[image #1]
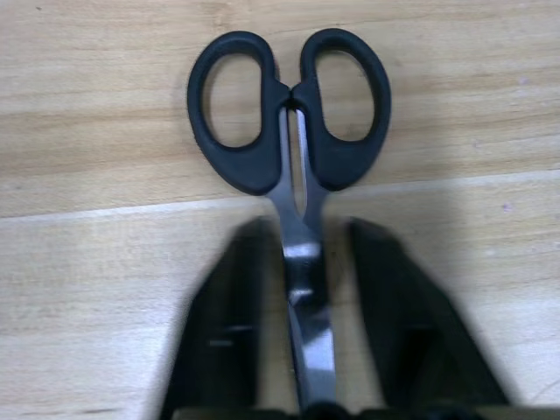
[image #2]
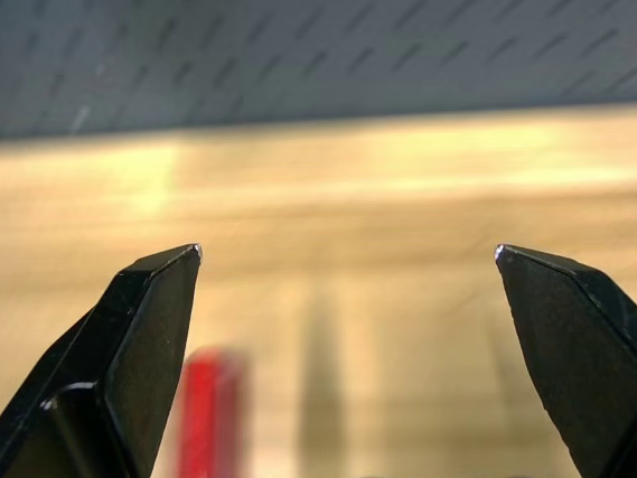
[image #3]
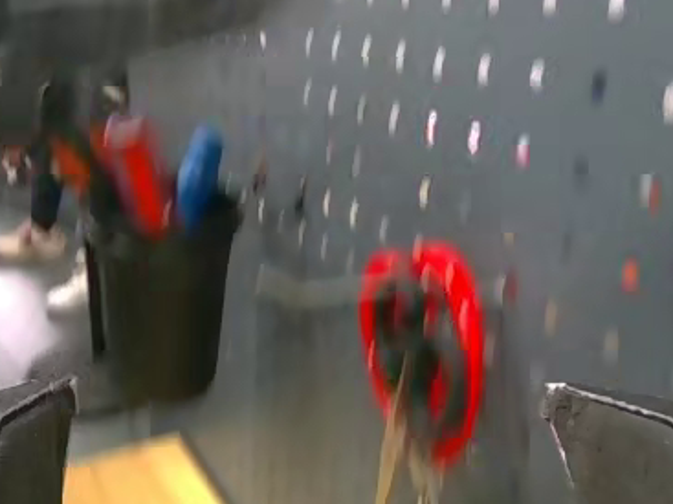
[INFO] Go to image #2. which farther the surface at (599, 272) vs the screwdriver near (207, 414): the screwdriver near (207, 414)
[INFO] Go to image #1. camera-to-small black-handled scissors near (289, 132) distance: 0.11 metres
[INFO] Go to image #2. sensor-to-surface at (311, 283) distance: 0.22 metres
